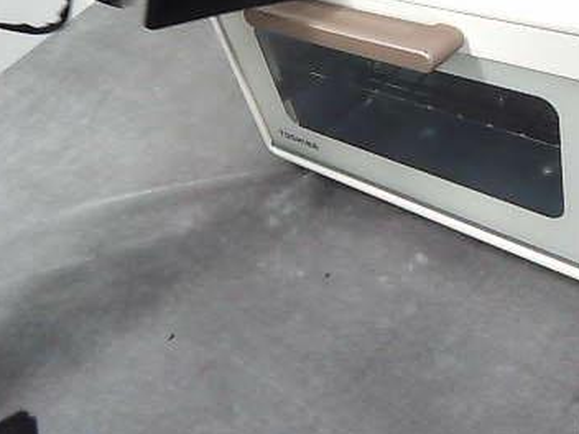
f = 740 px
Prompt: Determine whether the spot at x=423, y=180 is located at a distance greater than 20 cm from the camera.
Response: Yes.

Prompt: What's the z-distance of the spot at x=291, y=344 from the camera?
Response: 49.5 cm.

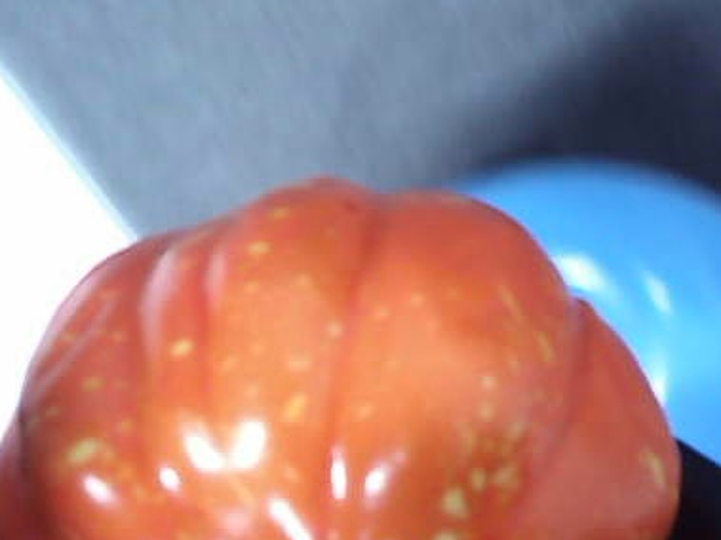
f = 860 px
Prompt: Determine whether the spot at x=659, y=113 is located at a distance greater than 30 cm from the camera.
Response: No.

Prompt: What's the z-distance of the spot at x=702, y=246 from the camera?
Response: 21.6 cm.

